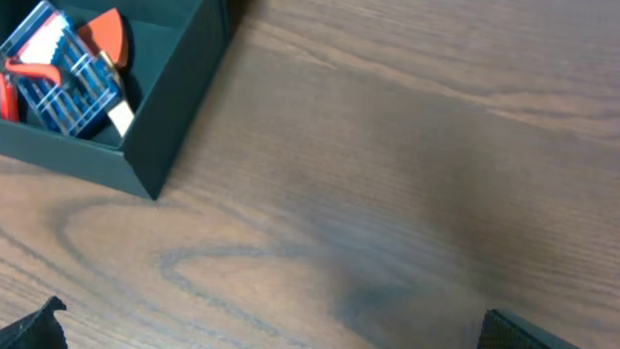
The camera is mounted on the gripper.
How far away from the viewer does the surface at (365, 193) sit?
35.8 cm
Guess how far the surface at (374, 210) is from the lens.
35.2 cm
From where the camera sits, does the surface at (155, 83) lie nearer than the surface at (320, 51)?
yes
